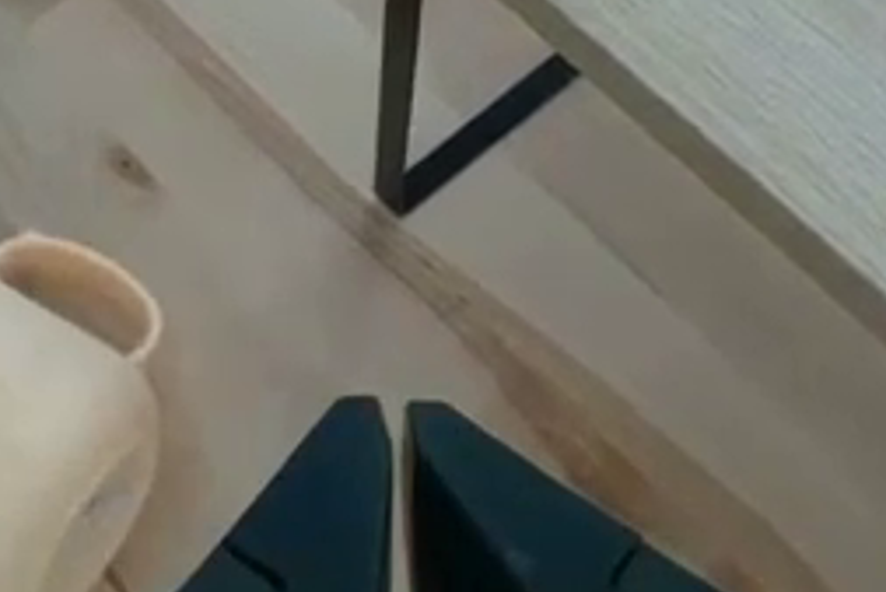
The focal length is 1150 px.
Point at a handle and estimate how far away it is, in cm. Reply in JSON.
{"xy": [47, 267], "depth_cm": 33.1}
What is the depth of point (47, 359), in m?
0.263
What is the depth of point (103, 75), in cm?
38.5
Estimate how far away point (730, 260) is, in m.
0.349
